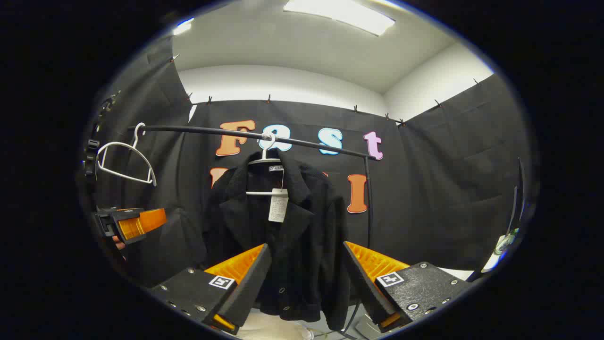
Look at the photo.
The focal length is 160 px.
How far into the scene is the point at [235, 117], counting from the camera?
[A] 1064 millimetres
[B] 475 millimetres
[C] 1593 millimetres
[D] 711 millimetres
A
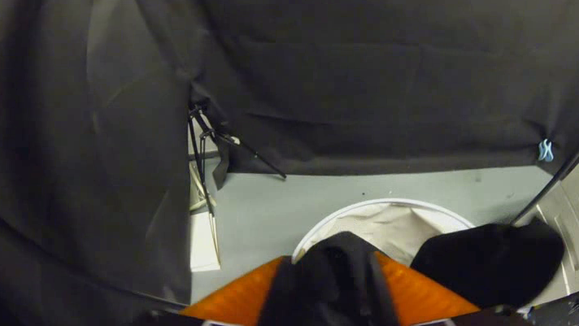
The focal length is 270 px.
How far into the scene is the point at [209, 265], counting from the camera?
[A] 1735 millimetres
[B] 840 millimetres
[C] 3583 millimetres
B
